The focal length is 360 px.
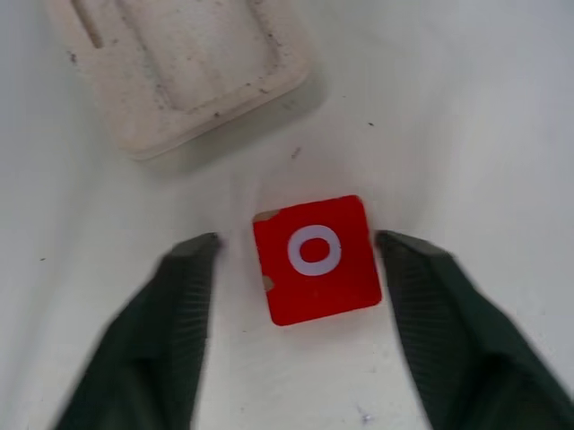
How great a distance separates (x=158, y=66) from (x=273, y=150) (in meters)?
0.044

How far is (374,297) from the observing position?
10.1cm

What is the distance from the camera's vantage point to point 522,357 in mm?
62

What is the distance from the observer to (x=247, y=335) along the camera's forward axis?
0.355ft

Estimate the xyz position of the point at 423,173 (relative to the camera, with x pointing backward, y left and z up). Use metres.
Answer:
(-0.116, -0.046, 0.014)

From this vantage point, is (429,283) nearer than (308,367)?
Yes

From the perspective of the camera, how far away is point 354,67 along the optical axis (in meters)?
0.116

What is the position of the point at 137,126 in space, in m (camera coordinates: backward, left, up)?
(-0.103, 0.042, 0.026)

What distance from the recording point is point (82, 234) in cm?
11.2

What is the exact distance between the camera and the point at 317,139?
114 mm

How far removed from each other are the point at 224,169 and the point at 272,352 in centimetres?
5.9

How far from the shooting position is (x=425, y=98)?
0.386ft

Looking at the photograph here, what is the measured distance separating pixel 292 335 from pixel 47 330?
0.078m

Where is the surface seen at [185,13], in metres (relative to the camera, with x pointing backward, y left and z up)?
(-0.111, 0.031, 0.063)

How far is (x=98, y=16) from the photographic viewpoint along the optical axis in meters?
0.104

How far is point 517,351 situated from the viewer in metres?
0.062

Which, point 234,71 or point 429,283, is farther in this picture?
point 234,71

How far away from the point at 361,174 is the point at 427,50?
0.160 feet

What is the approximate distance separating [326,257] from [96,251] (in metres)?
0.073

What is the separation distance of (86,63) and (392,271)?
0.107 m
